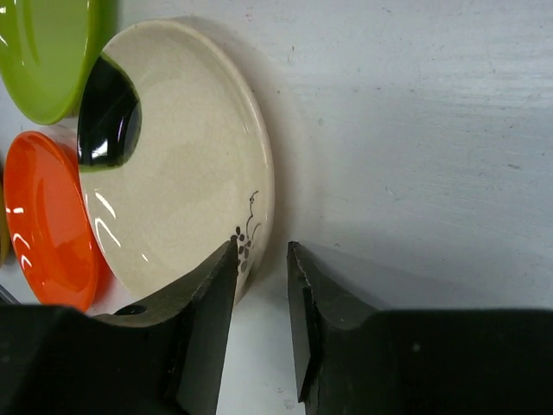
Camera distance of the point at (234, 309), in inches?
3.8in.

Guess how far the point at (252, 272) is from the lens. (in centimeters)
14.7cm.

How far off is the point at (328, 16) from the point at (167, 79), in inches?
3.6in.

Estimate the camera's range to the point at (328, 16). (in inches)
4.8in.

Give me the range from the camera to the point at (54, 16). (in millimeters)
225mm.

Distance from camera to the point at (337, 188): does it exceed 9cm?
Yes.

